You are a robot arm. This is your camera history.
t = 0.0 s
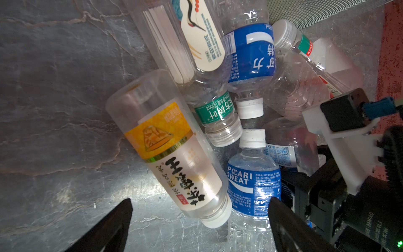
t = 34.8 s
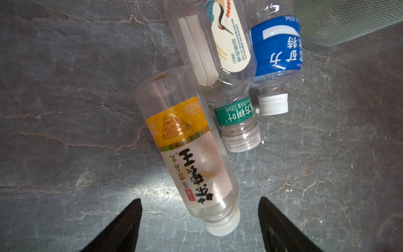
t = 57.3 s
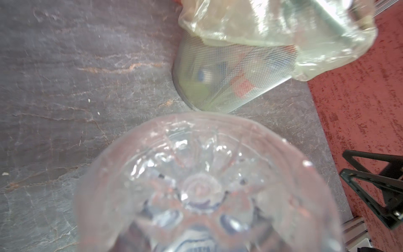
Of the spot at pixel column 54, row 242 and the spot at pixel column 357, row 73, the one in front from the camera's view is the spot at pixel column 54, row 242.
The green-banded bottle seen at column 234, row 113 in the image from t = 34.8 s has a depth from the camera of 0.139 metres.
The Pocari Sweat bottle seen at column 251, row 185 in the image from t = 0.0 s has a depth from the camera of 0.154 metres.
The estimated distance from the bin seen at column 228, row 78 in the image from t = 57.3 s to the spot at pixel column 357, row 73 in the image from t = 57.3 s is 0.737 metres.
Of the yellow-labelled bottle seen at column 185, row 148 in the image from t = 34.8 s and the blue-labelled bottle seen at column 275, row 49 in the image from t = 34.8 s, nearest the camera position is the yellow-labelled bottle.
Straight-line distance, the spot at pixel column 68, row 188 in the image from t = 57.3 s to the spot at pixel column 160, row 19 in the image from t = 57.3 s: 0.438 metres.
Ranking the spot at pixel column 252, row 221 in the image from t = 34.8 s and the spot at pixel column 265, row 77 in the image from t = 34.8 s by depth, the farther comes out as the spot at pixel column 252, row 221 in the image from t = 34.8 s.
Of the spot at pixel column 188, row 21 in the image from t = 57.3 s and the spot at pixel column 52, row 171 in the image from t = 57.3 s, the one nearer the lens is the spot at pixel column 188, row 21 in the image from t = 57.3 s.
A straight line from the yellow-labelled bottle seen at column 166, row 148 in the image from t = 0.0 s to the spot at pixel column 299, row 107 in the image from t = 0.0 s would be 0.187 metres long.
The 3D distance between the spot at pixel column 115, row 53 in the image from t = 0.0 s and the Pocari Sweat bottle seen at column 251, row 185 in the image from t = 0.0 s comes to 0.187 metres.
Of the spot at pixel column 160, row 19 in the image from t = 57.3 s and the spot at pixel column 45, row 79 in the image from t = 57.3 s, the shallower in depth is the spot at pixel column 45, row 79 in the image from t = 57.3 s.
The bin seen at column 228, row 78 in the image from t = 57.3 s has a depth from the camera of 0.249 metres.
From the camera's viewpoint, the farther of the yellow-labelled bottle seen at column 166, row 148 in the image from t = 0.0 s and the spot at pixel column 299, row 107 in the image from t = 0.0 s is the spot at pixel column 299, row 107 in the image from t = 0.0 s.
